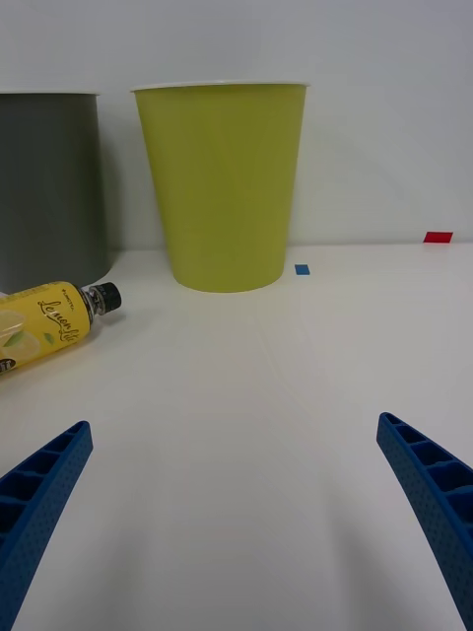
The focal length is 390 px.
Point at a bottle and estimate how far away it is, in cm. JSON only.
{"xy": [29, 325], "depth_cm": 33.7}
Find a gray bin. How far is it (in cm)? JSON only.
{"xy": [51, 198], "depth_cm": 44.9}
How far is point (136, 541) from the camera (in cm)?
21.3
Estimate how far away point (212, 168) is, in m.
0.408
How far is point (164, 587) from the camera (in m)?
0.192
